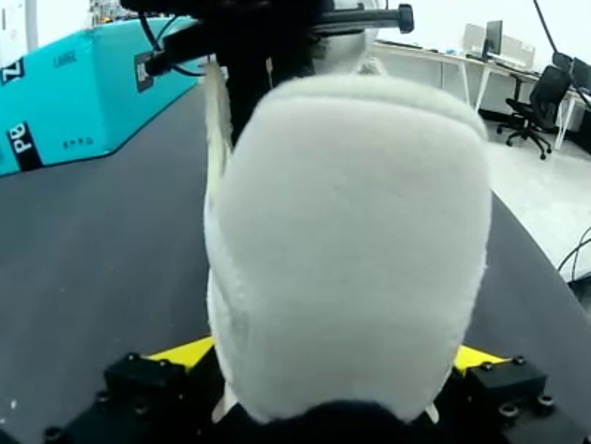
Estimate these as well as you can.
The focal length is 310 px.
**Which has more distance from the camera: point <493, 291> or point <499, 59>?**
Point <499, 59> sits farther back.

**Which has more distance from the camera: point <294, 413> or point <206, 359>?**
Point <206, 359> sits farther back.

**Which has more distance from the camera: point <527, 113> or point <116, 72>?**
Point <527, 113> sits farther back.

